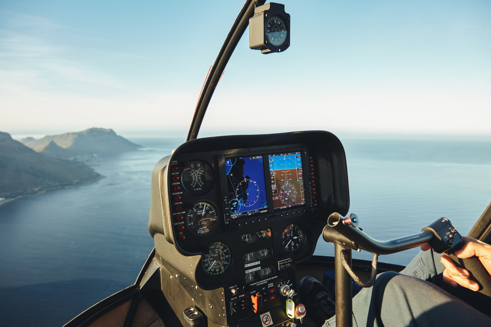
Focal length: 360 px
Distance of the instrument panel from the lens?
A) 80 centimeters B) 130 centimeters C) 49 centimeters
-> A)
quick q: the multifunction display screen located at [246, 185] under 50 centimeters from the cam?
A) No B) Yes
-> A)
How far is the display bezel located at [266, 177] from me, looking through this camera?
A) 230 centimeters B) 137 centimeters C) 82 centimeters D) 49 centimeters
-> C)
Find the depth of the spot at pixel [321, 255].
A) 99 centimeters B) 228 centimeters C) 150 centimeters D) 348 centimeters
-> A)
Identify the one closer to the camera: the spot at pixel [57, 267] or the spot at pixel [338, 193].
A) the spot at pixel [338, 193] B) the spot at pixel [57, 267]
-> B)
